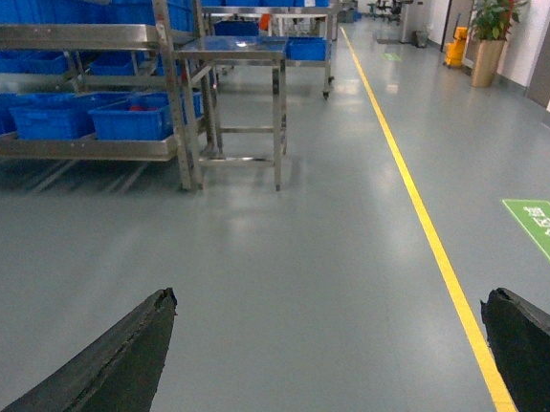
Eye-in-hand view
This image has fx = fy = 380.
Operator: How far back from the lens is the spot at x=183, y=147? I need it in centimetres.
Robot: Maybe 217.0 cm.
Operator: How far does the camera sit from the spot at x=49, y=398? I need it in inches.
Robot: About 2.5 in.
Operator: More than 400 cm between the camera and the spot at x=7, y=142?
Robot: Nope.
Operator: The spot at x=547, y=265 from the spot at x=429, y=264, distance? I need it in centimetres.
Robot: It's about 53.5 cm.
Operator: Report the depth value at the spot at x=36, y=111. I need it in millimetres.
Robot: Somewhere near 2066 mm.
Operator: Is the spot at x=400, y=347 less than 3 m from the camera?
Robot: Yep.
